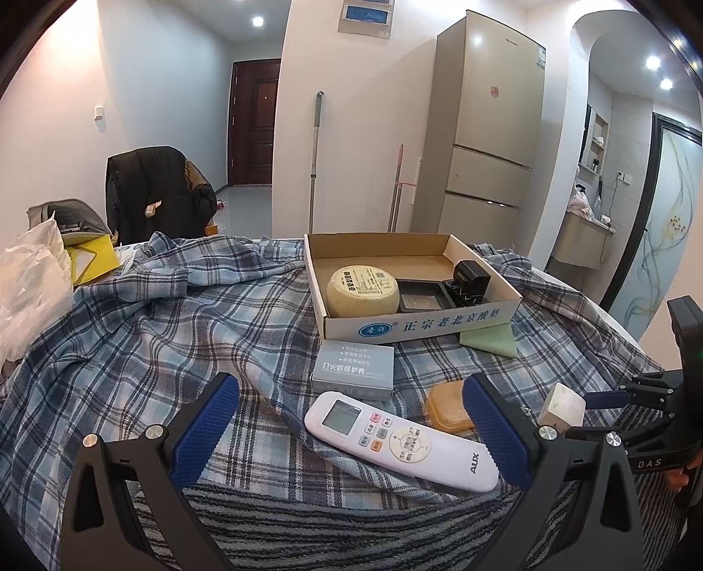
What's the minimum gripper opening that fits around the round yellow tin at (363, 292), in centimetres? roughly 7.0 cm
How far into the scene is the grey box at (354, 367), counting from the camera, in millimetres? Estimated at 210 mm.
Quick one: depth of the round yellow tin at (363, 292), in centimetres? It's about 24.7 cm away.
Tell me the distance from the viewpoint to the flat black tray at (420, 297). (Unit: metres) The camera is 0.328 m from the flat black tray at (420, 297).
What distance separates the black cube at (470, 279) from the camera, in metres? It's about 0.303 m away.
